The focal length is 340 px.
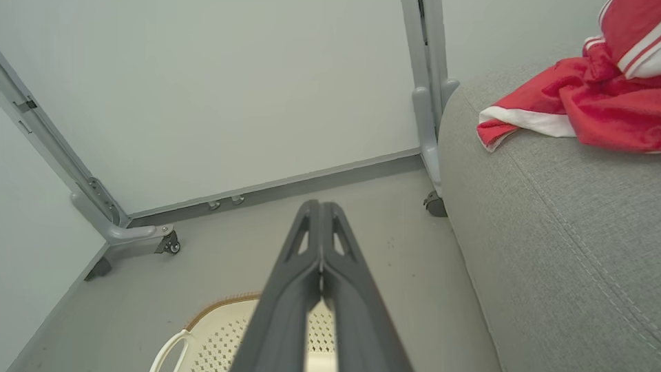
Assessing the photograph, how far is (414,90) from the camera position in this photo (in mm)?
800

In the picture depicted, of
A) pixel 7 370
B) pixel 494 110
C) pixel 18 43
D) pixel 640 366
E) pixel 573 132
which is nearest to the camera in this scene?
pixel 640 366

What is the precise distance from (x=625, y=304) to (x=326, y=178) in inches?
32.58

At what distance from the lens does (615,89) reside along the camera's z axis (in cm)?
30.0

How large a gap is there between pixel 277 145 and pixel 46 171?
1.923 ft

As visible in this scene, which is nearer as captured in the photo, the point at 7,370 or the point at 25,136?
the point at 7,370

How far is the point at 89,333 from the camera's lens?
0.785 metres

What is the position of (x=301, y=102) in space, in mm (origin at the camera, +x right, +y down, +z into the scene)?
(-71, -204, 828)

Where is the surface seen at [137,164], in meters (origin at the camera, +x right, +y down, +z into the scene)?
(-0.558, -0.060, 0.939)

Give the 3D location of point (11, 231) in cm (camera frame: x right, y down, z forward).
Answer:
(-71.5, 10.3, 69.5)

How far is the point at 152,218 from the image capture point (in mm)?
1078

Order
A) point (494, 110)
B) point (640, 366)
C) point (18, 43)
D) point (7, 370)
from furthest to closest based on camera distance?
point (18, 43) → point (7, 370) → point (494, 110) → point (640, 366)

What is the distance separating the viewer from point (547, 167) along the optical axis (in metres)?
0.318

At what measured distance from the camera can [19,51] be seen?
75.6 centimetres

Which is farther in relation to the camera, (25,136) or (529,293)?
(25,136)

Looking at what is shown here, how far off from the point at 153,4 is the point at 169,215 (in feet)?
2.104

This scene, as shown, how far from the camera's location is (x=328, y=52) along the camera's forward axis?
0.761 metres

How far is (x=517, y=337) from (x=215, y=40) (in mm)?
769

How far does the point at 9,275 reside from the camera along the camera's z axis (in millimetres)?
674

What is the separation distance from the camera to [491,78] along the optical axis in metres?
0.482

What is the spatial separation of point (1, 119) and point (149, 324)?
1.915 feet

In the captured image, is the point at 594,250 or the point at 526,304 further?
the point at 526,304

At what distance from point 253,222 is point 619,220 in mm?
834
